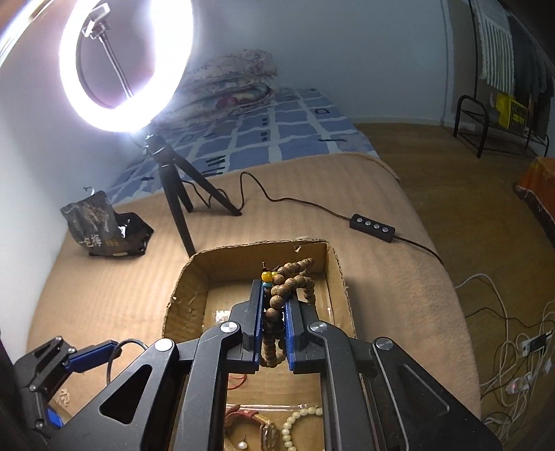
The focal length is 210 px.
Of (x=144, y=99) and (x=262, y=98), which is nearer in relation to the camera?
(x=144, y=99)

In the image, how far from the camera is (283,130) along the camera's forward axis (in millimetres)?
651

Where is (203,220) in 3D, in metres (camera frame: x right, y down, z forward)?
(-0.131, -0.019, 0.387)

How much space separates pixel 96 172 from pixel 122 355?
2.631 feet

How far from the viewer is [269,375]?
0.604 feet

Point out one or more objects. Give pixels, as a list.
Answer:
- long brown wooden bead strand [291,273]

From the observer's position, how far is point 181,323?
0.203 metres

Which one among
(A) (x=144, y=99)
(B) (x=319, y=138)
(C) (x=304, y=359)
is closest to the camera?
(C) (x=304, y=359)

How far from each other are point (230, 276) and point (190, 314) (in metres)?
0.072

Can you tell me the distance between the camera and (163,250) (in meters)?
0.354

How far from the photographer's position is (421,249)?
0.252 metres

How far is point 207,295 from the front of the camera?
0.852 feet

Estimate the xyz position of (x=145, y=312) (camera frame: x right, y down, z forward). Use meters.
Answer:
(-0.195, 0.125, 0.266)

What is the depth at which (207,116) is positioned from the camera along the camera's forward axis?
2.961 feet

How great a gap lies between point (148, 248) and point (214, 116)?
80.4cm

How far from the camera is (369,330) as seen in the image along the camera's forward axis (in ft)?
0.654

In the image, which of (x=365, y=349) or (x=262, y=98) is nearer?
(x=365, y=349)

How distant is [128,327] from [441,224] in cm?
100.0
